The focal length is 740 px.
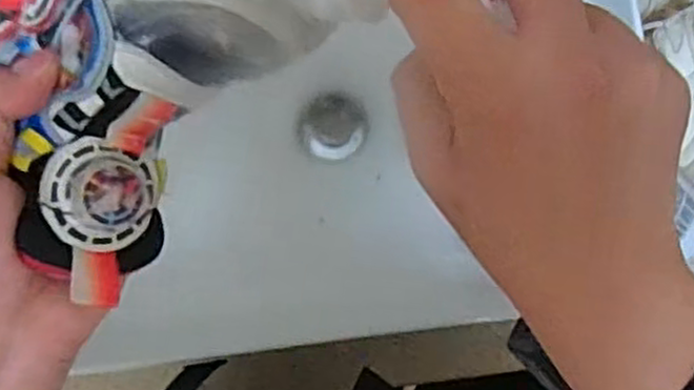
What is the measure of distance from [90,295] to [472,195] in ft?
0.453

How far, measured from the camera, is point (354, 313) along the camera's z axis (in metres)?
0.631

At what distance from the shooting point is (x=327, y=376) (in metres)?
0.647

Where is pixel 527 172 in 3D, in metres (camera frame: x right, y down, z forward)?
(0.053, -0.007, 0.213)

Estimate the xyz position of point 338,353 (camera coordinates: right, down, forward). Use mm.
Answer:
(-5, 132, 646)

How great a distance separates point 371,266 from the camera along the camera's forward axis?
24.60 inches

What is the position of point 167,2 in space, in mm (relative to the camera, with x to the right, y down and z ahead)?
(-58, -64, 245)

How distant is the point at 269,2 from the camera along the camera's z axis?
24.0 cm

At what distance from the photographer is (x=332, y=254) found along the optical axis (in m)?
0.638

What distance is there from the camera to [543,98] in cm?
20.1

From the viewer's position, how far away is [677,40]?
57.3 centimetres

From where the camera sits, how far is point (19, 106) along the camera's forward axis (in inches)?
10.44

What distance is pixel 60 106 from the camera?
0.896ft

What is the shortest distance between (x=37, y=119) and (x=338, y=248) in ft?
1.246
